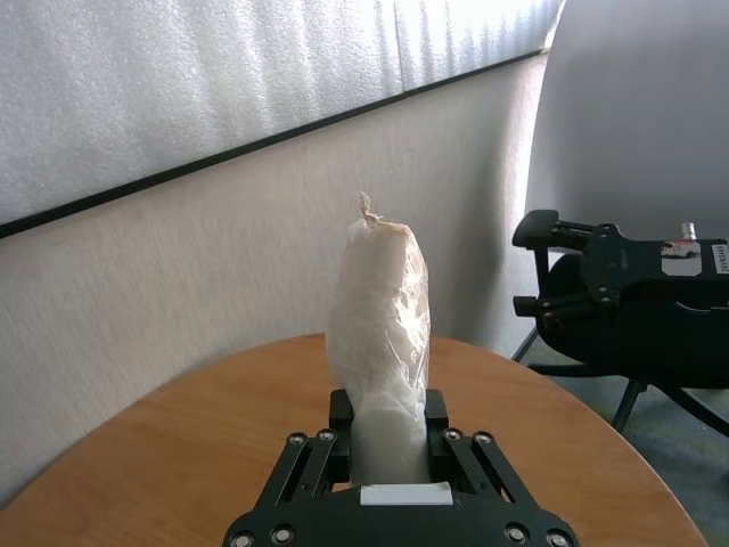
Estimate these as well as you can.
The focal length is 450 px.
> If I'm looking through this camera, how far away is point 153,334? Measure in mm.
around 544 mm
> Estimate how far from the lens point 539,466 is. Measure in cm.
around 37.3 cm
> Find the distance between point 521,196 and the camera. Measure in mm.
around 1374 mm
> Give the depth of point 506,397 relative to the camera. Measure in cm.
around 44.8 cm
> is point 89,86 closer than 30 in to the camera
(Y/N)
Y
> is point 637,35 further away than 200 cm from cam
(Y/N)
N
